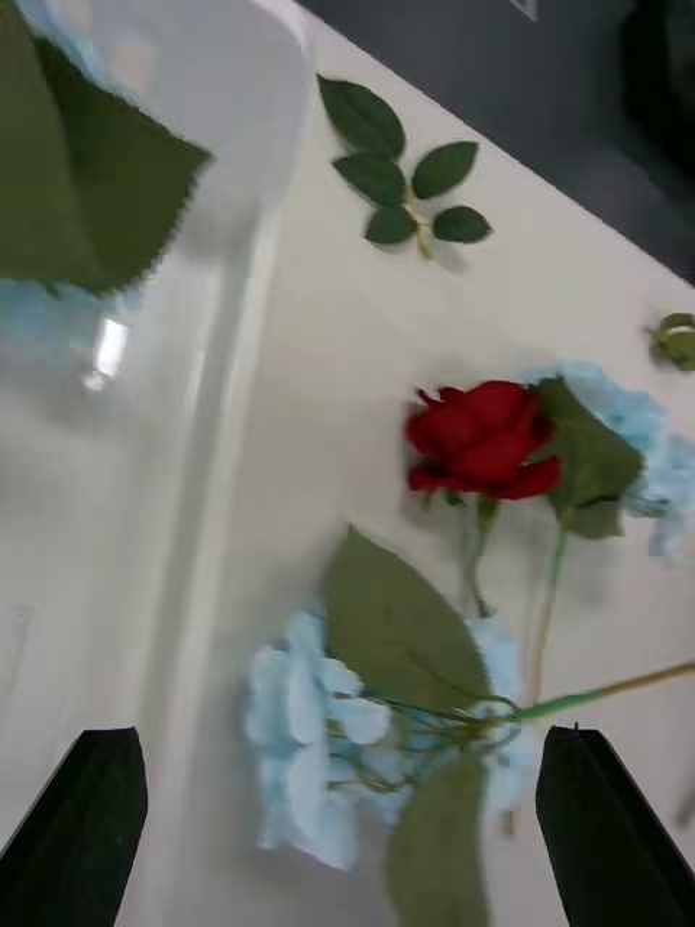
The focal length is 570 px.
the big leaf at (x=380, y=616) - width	9.4 centimeters
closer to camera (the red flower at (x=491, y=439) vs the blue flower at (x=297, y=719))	the blue flower
